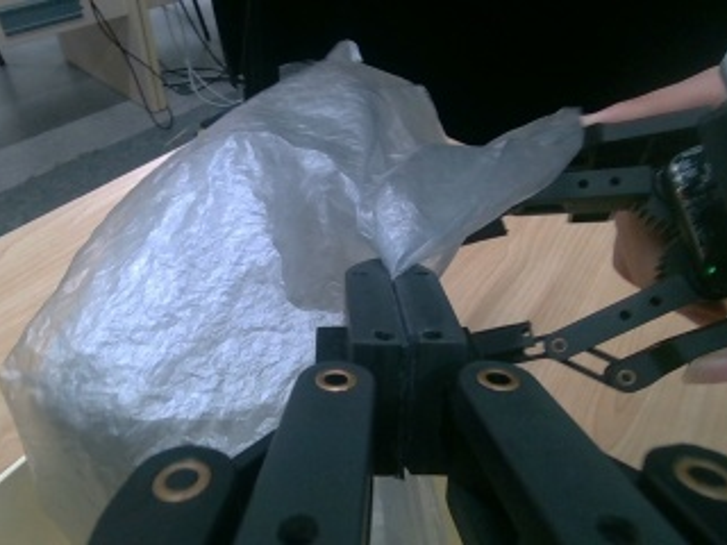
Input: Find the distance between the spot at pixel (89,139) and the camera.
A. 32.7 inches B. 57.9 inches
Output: B.
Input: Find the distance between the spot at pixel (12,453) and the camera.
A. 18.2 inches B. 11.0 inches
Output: B.
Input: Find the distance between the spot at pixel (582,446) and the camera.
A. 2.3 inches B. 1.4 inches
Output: A.
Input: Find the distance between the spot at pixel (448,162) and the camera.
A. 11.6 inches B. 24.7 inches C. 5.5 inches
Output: C.
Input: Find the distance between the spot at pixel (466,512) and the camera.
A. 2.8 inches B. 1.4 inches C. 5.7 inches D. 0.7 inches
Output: A.
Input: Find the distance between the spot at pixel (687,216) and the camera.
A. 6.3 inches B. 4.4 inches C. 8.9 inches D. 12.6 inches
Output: A.
